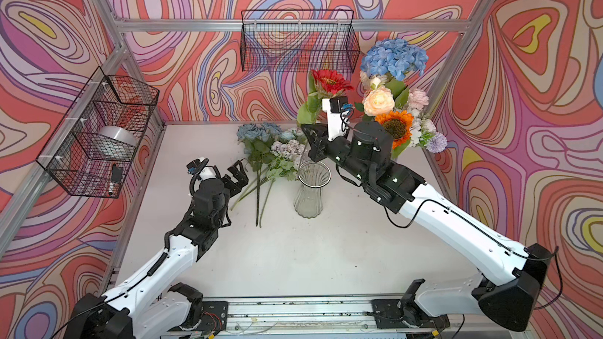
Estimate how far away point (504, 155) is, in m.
0.80
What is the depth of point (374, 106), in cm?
72.6
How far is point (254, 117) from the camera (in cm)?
126.9
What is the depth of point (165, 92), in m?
1.16
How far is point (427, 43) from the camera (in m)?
1.01
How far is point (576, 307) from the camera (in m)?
0.61
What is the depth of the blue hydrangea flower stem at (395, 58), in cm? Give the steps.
Edges: (365, 53), (425, 63)
Physical size ~ 17.0 cm
Size in pixels = sqrt((425 - 365)**2 + (63 - 53)**2) = 61 px
Focal length ~ 270 px
Depth = focal length * physical size / size in pixels = 270 * 17.0 / 61 = 75.2 cm
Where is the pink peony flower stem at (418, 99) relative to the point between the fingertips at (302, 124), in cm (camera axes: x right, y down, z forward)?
38.5, -9.5, 18.7
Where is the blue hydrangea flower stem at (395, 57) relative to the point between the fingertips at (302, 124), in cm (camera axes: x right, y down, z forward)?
26.7, -19.5, 8.3
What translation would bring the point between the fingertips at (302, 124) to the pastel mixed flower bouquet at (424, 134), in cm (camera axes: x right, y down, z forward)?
36.6, 1.9, 11.9
